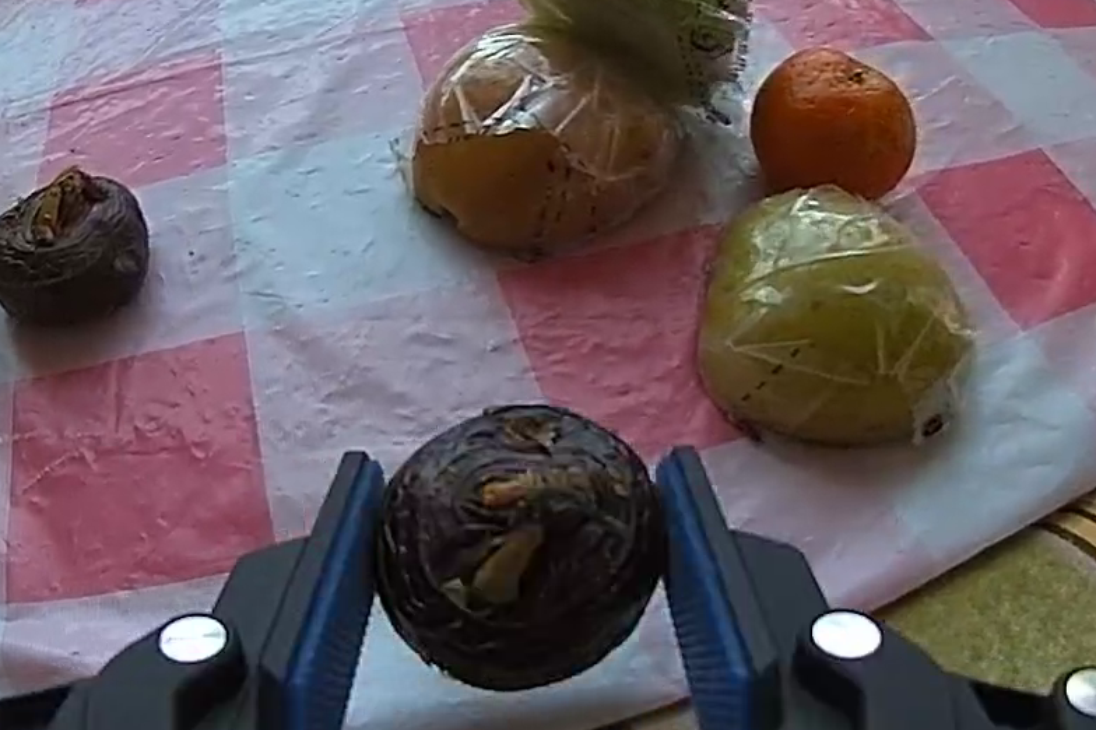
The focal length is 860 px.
Q: How wide is the dark wrinkled round fruit seen at (523, 540), so I know how far to open the claw? [cm] Digits only.
A: 3.8
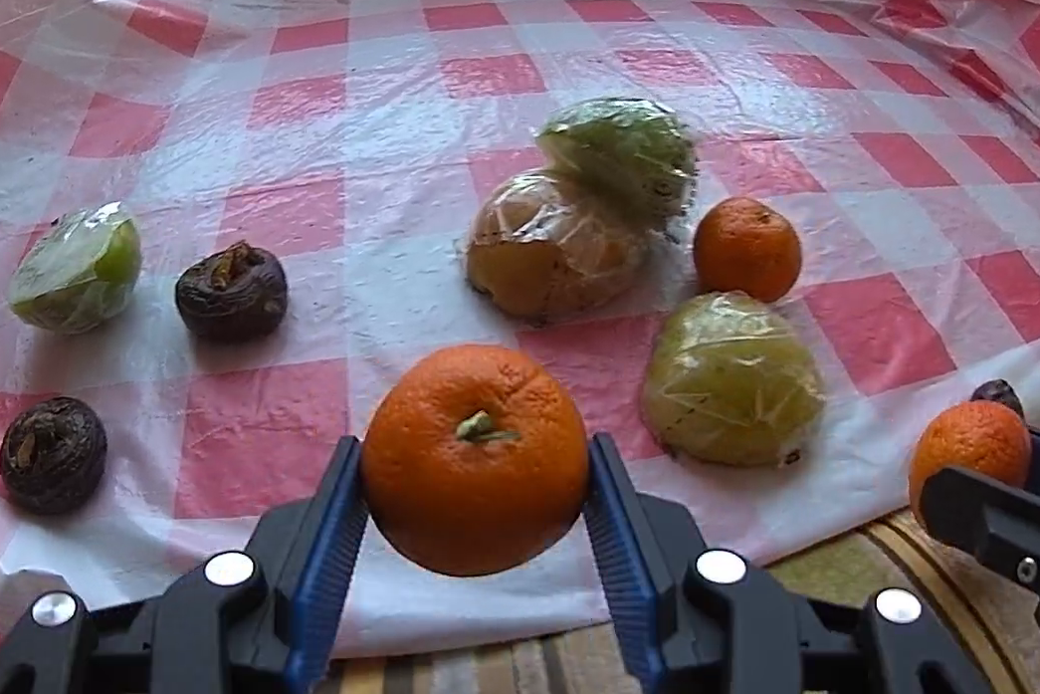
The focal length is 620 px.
Q: How wide is the orange seen at (472, 466), so I know how far to open the claw? [cm] Digits only.
A: 4.1
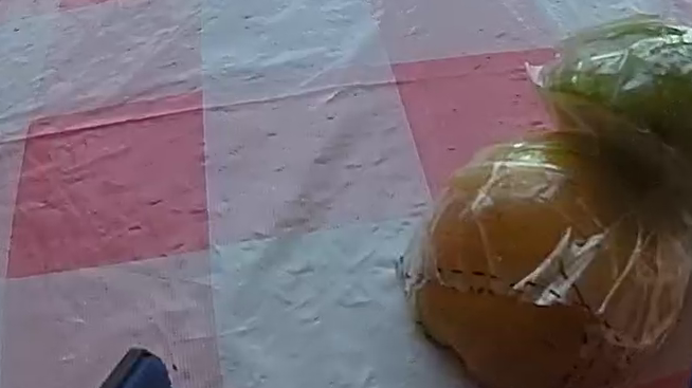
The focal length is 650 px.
Q: How wide is the orange fruit, so I know how far to open the claw? [cm] Digits only.
A: 5.5
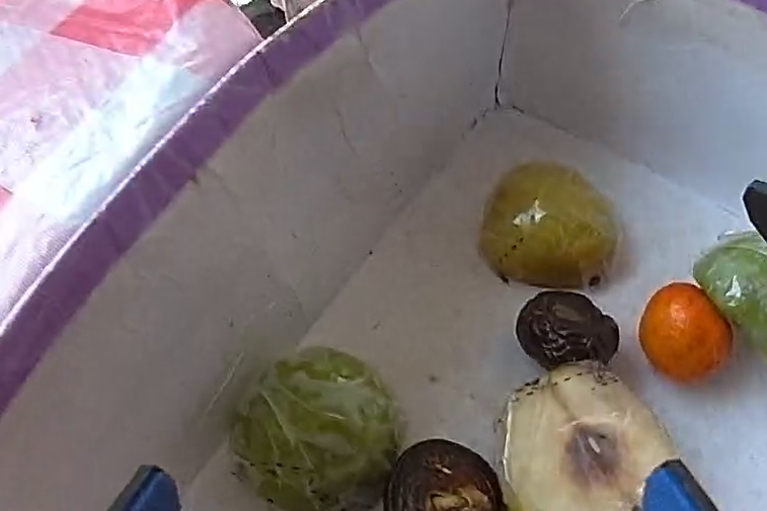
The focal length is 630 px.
Q: How wide is the green fruit seen at (316, 431), so I know how far to open the claw? [cm] Digits only.
A: 5.3
